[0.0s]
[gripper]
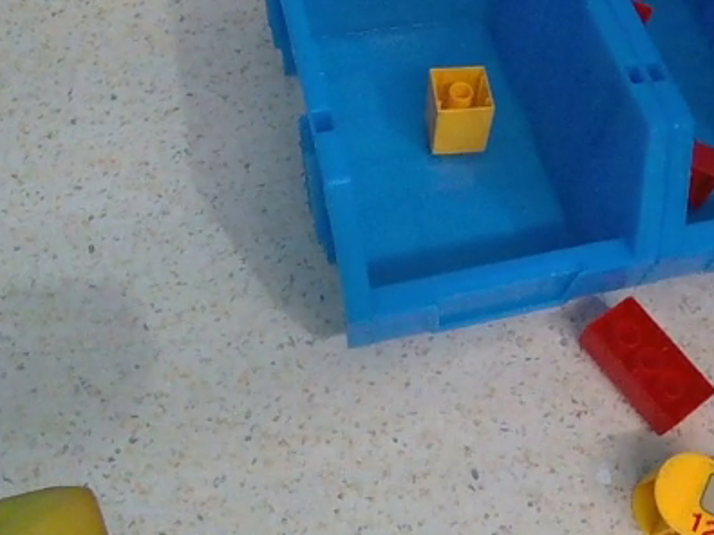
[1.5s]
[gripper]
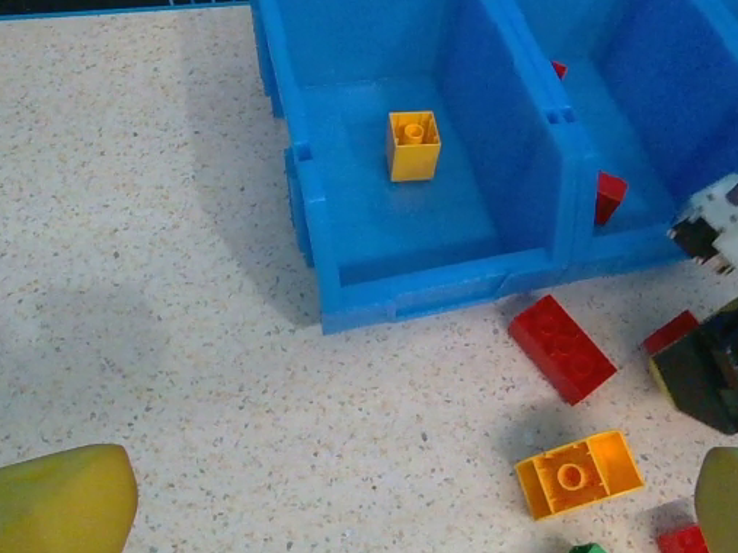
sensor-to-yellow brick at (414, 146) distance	15.4 in
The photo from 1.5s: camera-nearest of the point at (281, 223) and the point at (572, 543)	The point at (572, 543)
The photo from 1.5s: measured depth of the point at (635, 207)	16.8 in
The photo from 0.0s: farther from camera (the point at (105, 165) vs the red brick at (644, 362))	The point at (105, 165)
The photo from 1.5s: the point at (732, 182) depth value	10.5 in
